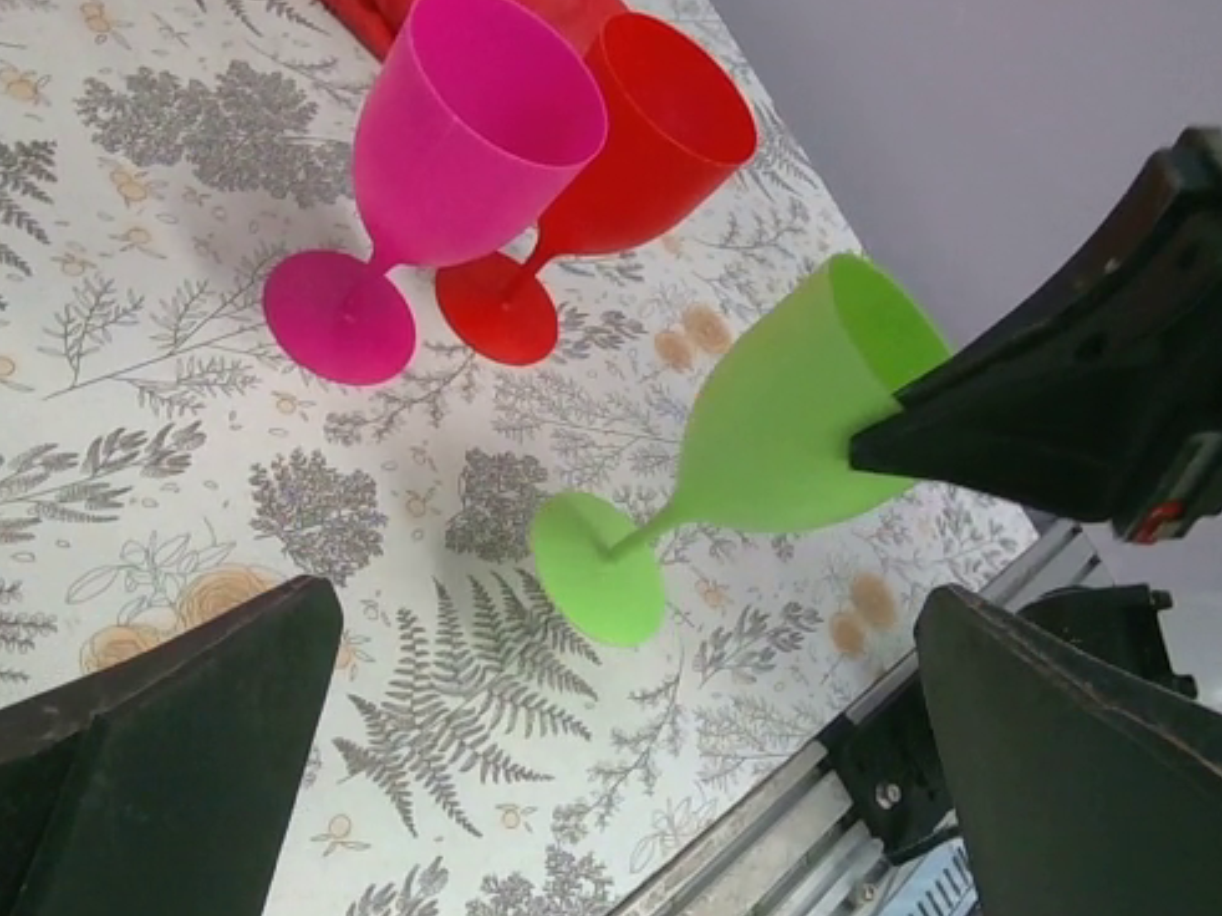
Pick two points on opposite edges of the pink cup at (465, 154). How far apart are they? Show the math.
True size ≈ 18.3 cm
Edges: (346, 381), (538, 18)
Size in pixels = √((538 - 346)² + (381 - 18)²) = 411 px
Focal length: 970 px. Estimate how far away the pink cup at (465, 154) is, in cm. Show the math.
Distance from the camera = focal length × true size / size in pixels = 970 × 18.3 / 411 = 43.2 cm
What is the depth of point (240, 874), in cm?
11.6
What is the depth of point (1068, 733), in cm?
9.9
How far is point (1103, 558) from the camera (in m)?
0.824
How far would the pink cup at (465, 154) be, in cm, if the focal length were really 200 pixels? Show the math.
Distance from the camera = focal length × true size / size in pixels = 200 × 18.3 / 411 = 8.9 cm
